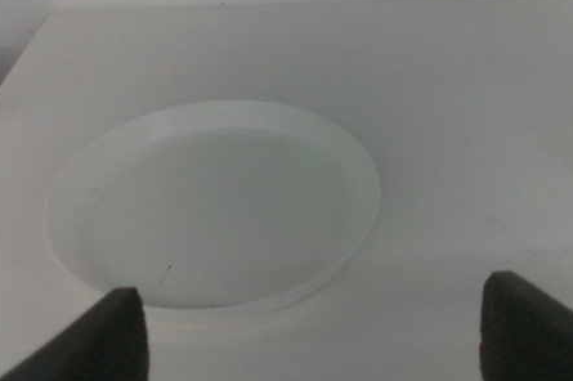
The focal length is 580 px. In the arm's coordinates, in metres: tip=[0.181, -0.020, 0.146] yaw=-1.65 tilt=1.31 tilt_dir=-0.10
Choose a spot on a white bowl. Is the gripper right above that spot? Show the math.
White bowl: at (214, 202)
Going straight down, the gripper lands: below the image
Error right in the image ≈ -0.049 m
Error up in the image ≈ 0.195 m
Image right, in the arm's axes = (cos(yaw), sin(yaw)) = (cos(-1.65), sin(-1.65)) = (-0.079, -0.997)
Image up, in the arm's axes = (-sin(yaw), cos(yaw)) = (0.997, -0.079)
Move = error right * image right + error up * image up = -0.049 * (-0.079, -0.997) + 0.195 * (0.997, -0.079) = (0.198, 0.033) m
New position = tip + move = (0.181, -0.020) + (0.198, 0.033) = (0.379, 0.013) m
Length of the move = sqrt(0.198^2 + 0.033^2) = 0.201 m
Lined up (within 0.02 m)? 0.201 >= 0.02, so no
